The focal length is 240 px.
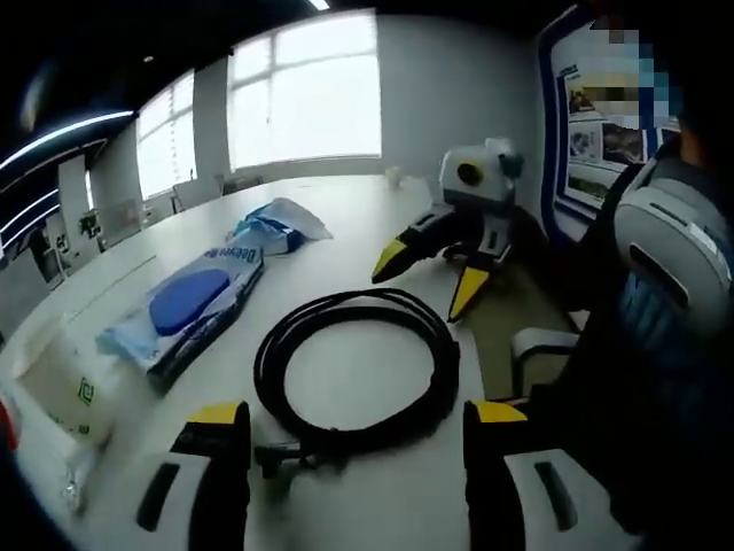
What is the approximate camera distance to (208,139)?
2.129 m

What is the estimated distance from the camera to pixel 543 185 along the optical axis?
1.631 meters

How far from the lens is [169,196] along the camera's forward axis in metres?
2.581

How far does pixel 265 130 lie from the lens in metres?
2.085

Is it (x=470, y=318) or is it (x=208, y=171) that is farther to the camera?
(x=208, y=171)

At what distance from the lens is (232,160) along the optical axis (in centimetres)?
227.1

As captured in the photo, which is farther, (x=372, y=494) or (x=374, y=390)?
(x=374, y=390)

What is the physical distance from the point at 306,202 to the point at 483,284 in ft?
2.053

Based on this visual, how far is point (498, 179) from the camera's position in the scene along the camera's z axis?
0.187 meters

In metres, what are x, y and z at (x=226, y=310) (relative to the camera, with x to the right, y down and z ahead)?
(-0.123, 0.016, 0.192)

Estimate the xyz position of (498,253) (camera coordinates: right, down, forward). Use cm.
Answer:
(11.8, -3.5, 19.1)

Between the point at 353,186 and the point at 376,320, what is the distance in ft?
2.975

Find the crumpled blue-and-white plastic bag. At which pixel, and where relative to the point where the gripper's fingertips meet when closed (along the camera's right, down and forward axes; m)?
(276,230), offset (-0.120, -0.137, 0.193)

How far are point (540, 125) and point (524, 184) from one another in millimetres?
653

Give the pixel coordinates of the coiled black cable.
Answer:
[358,367]

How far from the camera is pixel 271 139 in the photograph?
2136 mm

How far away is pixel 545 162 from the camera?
150.8 centimetres

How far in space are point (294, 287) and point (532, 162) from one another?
2.505 meters

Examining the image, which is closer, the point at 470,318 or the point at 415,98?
the point at 470,318
